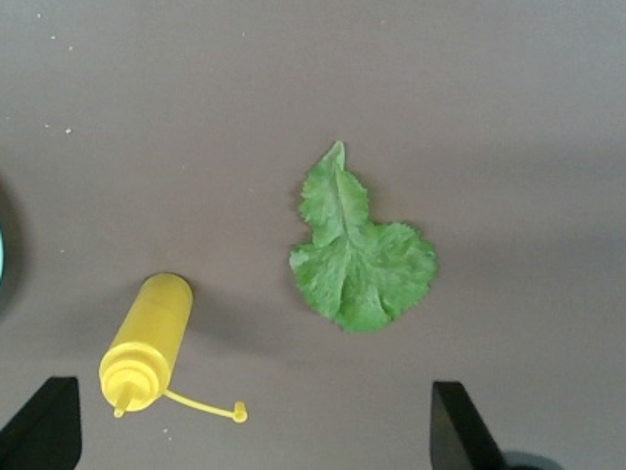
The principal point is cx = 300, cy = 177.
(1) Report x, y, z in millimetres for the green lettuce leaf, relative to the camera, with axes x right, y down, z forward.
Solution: (51, 64, 520)
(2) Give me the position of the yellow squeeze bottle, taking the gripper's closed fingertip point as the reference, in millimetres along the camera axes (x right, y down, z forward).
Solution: (-92, 50, 249)
